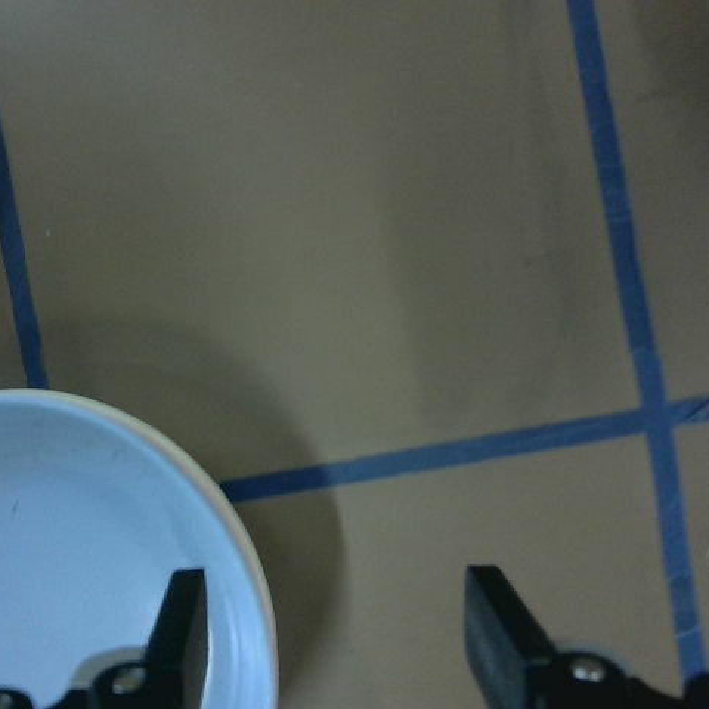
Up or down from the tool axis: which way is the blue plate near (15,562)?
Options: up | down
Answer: down
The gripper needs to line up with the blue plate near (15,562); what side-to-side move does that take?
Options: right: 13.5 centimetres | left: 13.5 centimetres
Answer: left: 13.5 centimetres
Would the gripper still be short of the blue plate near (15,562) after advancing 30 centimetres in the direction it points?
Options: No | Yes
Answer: No
